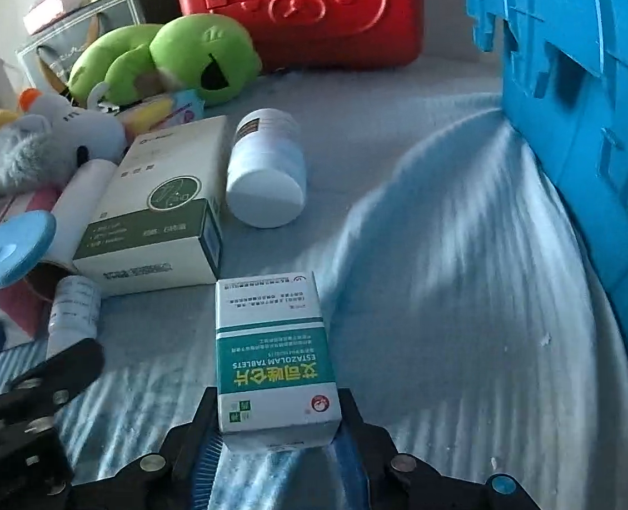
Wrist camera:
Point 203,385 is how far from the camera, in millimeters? 131 mm.
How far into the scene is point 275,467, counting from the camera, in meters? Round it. 0.11 m.
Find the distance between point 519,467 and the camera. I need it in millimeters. 96 mm.
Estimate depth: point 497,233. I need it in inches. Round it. 7 in.
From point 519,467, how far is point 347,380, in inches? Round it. 3 in.
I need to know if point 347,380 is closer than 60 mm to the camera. No.
